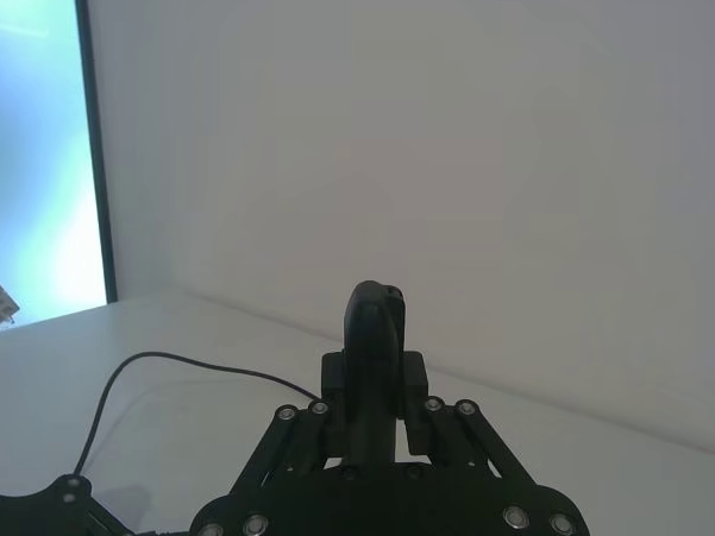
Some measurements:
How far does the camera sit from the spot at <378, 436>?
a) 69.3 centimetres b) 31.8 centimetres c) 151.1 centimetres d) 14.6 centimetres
d
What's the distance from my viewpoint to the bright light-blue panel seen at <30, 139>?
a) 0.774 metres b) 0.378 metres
a
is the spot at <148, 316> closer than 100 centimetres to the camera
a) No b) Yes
b
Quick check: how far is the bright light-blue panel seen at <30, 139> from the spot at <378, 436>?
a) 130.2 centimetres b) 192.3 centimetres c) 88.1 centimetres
c
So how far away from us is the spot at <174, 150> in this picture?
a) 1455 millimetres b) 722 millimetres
b
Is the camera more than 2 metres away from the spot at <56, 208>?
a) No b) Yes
a
